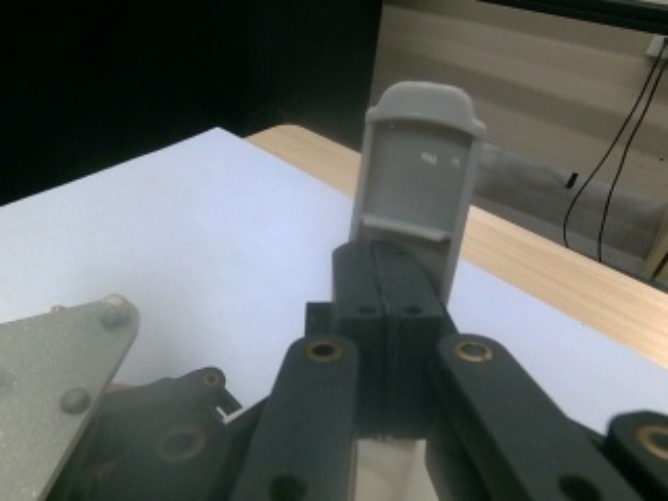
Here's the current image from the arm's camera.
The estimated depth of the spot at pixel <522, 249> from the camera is 39.0cm.
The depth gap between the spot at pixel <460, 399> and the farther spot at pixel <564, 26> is 108.5cm.
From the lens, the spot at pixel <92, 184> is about 40.4cm away.
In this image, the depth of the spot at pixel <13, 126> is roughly 60.6cm.
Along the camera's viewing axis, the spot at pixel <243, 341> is 27.5cm out.
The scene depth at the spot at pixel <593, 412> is 24.7cm.
